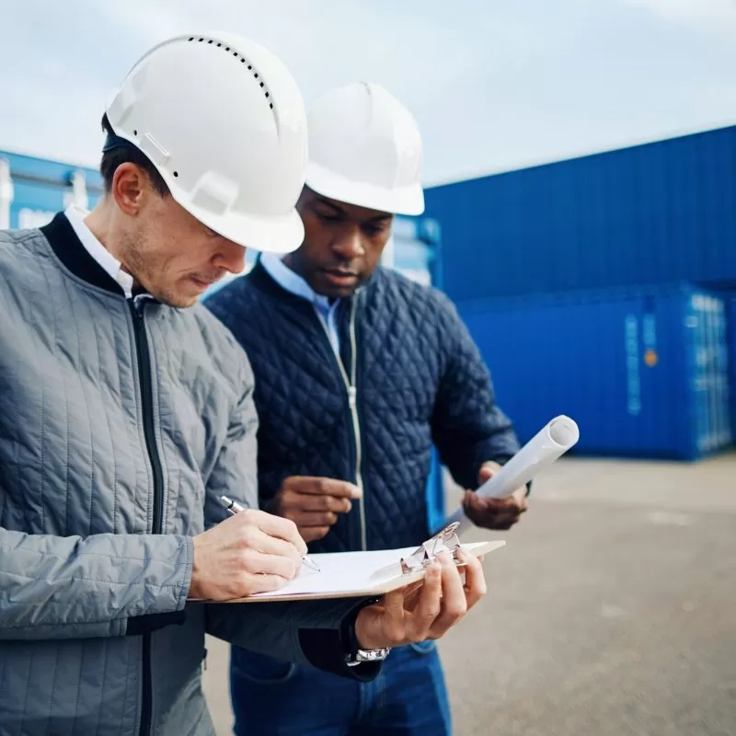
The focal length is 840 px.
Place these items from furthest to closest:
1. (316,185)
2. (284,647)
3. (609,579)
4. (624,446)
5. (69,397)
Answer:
1. (624,446)
2. (609,579)
3. (316,185)
4. (284,647)
5. (69,397)

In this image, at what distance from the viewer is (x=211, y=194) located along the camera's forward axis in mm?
1354

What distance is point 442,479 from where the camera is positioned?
7.10m

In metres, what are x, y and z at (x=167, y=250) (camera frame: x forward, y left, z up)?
(1.39, 0.33, 0.20)

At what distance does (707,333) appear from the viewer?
12906 millimetres

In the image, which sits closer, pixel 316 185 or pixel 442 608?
pixel 442 608

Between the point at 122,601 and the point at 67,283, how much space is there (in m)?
0.51

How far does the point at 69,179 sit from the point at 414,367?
3236mm

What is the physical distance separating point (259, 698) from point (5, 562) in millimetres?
936

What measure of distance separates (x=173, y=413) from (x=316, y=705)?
812mm

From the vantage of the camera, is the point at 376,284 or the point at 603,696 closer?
the point at 376,284

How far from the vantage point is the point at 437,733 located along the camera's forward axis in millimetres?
1910

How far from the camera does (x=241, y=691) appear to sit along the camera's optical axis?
1.93 metres

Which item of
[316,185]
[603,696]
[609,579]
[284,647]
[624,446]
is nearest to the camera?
[284,647]

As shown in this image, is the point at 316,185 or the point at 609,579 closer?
the point at 316,185

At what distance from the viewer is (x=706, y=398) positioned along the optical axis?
1266 centimetres

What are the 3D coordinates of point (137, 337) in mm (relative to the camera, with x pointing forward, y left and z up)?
(1380, 380, 51)

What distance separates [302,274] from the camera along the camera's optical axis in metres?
1.97

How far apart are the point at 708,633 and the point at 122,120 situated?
4.51 metres

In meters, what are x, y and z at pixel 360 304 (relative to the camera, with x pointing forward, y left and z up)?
(2.07, 0.02, 0.16)

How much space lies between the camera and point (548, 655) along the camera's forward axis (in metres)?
4.47

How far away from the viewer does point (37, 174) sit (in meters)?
4.43

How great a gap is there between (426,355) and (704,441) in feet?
37.9
